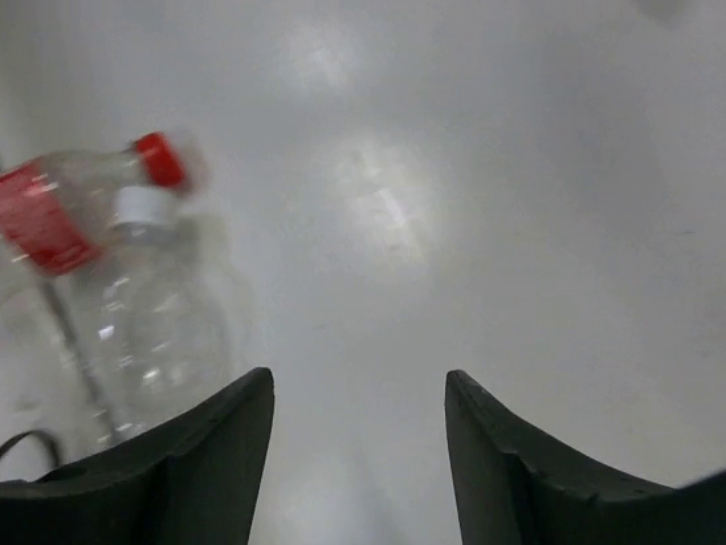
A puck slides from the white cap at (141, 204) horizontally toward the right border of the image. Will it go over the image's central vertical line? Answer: yes
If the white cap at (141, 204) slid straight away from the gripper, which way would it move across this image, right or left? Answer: left
